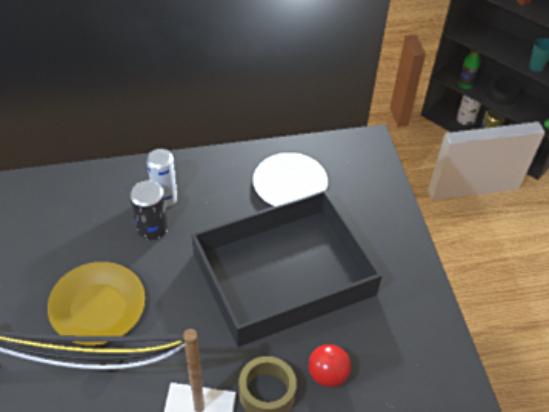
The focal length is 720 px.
(1) So which is further, the plate located at 96,302 or point 312,174?
Solution: Point 312,174
(2) Is it the case that point 499,0 lies farther from the camera than the bin located at 285,266?
Solution: Yep
(3) What distance is the can located at 163,174 from the camera at? Give it in m.
Solution: 1.47 m
(4) Now determine: point 332,285 or point 145,102, which is farther from the camera?
Solution: Point 145,102
(5) Range to point 225,400? Give it in m.
Solution: 1.26 m
(6) Where along the depth axis is point 202,409, counting from the camera? Give it in m.
Solution: 1.24 m
